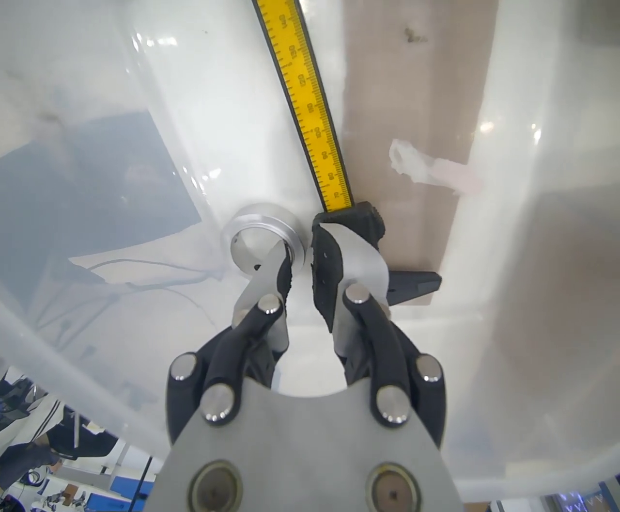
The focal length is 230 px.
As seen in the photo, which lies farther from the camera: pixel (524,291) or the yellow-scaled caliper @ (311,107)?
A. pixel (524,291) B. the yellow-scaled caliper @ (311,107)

A

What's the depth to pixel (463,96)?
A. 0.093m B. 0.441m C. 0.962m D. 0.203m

A

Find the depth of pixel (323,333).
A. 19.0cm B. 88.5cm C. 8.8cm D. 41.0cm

A

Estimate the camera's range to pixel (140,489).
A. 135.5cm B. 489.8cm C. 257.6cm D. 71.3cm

C

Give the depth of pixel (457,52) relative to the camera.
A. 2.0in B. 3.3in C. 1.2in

B

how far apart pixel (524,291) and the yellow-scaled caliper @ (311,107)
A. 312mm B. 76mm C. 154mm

C

